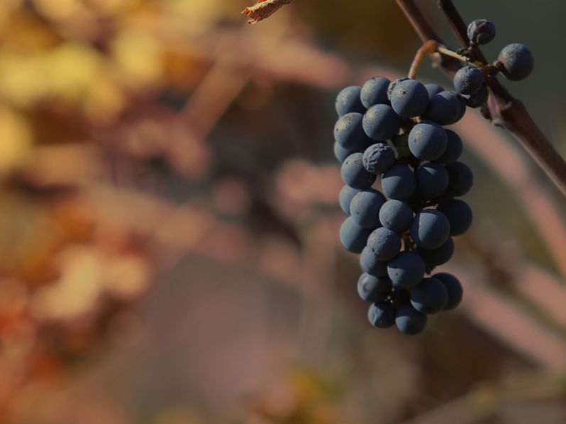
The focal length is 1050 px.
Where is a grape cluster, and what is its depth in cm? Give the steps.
Pixel: (405, 196)
Endpoints: (396, 81), (409, 333)
Apparent size = √((409 − 396)² + (333 − 81)²) = 252 px
True size ≈ 9.0 cm
Depth = focal length × true size / apparent size = 1050 × 9.0 / 252 = 37.5 cm
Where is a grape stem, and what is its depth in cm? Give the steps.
Pixel: (459, 57)
Endpoints: (437, 48), (483, 66)
Apparent size = √((483 − 437)² + (66 − 48)²) = 49 px
True size ≈ 1.7 cm
Depth = focal length × true size / apparent size = 1050 × 1.7 / 49 = 36.4 cm
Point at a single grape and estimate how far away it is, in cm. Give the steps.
Pixel: (381, 122)
Endpoints: (364, 114), (398, 131)
Apparent size = √((398 − 364)² + (131 − 114)²) = 38 px
True size ≈ 1.3 cm
Depth = focal length × true size / apparent size = 1050 × 1.3 / 38 = 35.9 cm
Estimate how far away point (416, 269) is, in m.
0.37
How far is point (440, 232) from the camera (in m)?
0.36
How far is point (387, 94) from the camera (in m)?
0.37
